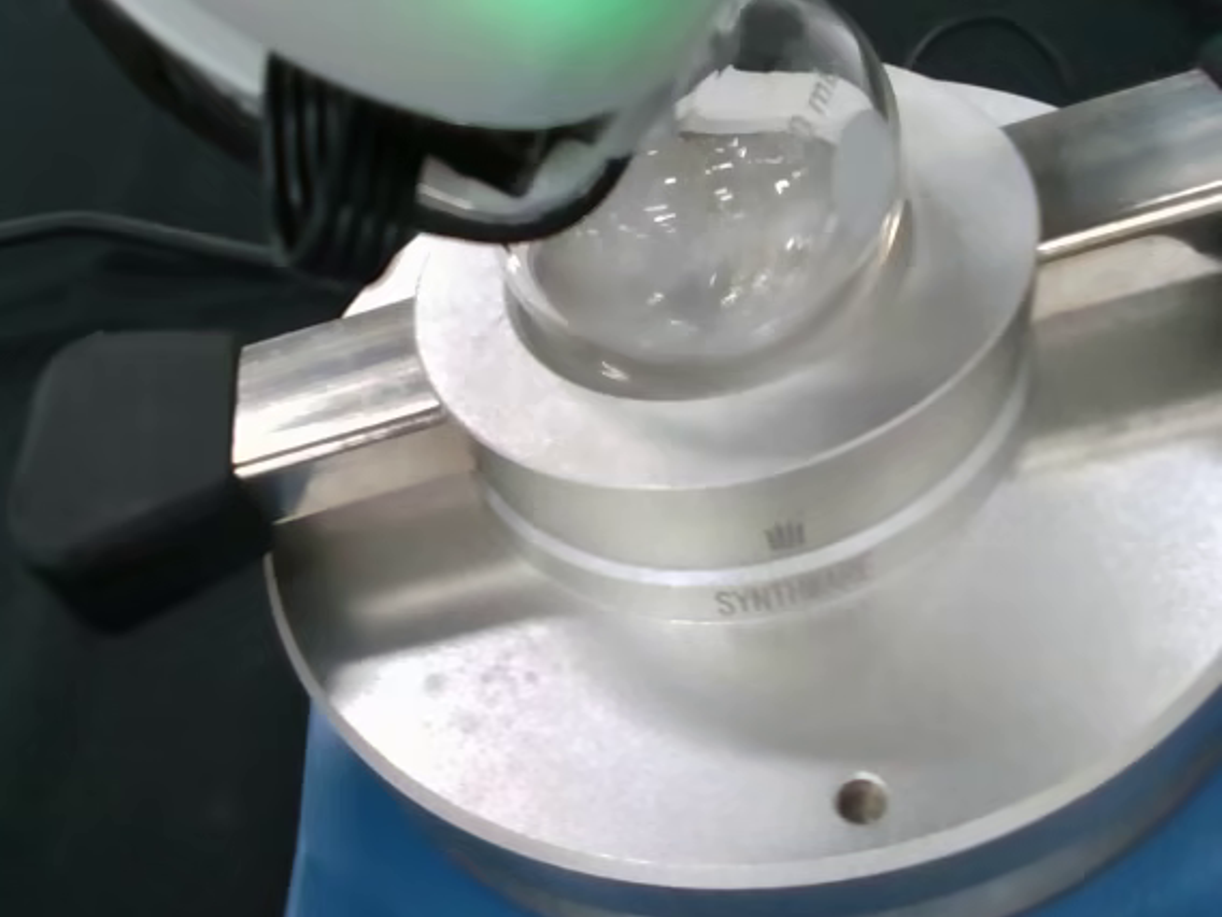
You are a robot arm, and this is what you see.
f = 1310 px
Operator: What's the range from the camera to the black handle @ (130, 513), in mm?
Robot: 167mm
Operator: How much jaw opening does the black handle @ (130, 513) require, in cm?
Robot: 2.9cm
